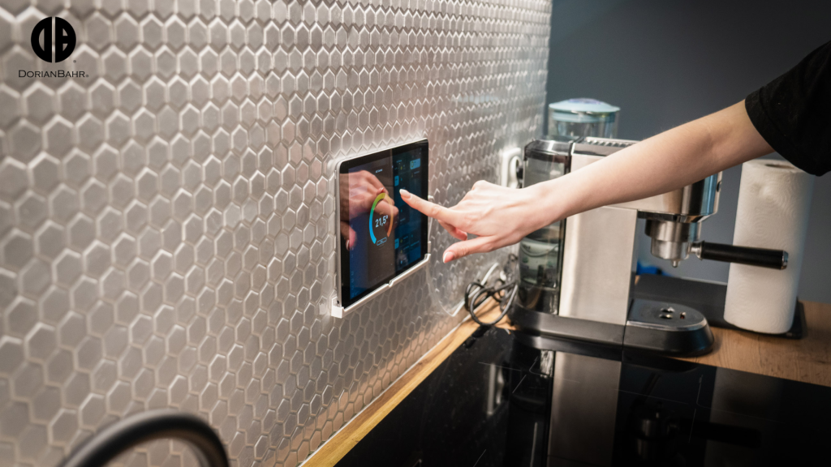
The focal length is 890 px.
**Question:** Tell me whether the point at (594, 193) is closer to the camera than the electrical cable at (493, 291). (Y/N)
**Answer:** Y

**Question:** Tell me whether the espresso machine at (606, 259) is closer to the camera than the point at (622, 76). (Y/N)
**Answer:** Y

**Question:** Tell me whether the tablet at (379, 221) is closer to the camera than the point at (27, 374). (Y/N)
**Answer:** N

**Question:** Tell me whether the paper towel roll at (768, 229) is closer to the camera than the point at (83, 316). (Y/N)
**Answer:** N

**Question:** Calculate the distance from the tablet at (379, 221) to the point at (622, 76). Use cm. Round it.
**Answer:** Close to 83 centimeters.

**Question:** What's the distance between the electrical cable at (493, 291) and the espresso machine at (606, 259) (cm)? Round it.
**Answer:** About 20 centimeters.

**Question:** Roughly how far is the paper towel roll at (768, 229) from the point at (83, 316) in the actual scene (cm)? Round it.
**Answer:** It comes to 94 centimeters.

